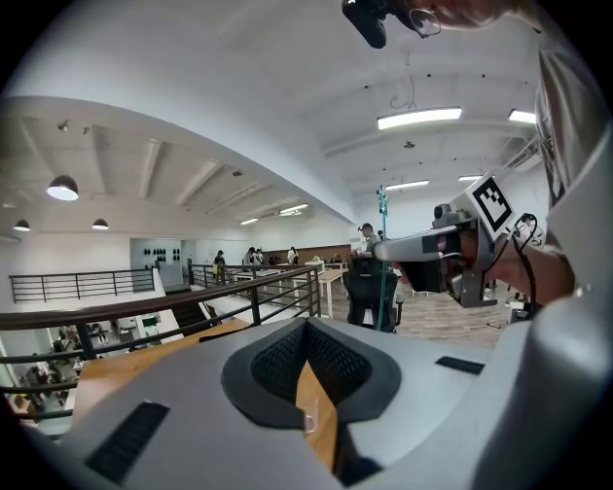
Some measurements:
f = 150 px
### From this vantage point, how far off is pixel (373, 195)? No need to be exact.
around 490 cm

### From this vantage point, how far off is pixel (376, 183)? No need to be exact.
around 432 cm

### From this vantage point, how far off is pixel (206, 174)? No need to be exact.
around 331 cm

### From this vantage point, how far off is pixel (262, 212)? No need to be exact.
around 591 cm

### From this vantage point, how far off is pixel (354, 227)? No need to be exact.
around 527 cm

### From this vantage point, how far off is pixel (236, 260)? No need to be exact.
around 606 cm

